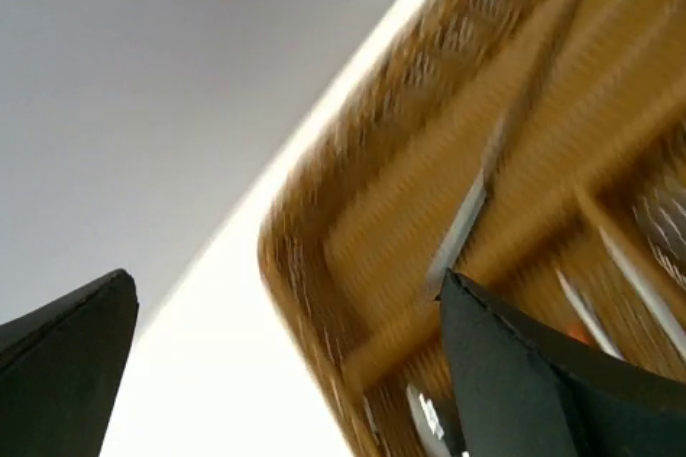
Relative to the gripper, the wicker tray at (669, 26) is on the right.
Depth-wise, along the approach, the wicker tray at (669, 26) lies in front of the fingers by 16.7 centimetres.
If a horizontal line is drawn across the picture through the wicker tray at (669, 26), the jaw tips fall below it.
